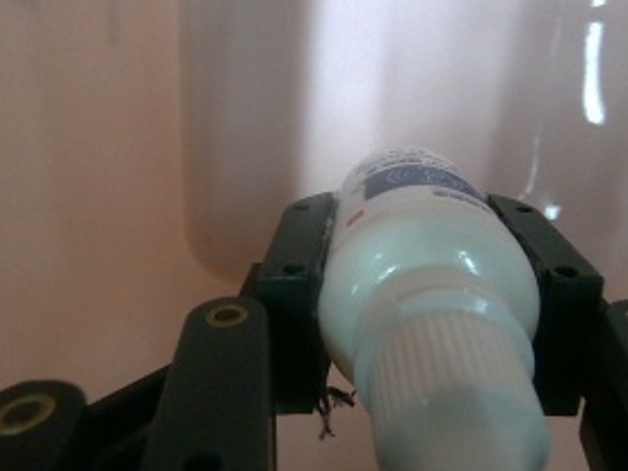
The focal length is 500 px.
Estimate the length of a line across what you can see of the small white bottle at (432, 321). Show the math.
Physical size: about 3.2 cm
Opposite edges: (323, 329), (537, 315)
Size in the image = sqrt((537 - 323)^2 + (329 - 315)^2) = 214 px
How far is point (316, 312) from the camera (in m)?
0.08
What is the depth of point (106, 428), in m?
0.06
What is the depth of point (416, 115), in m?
0.14
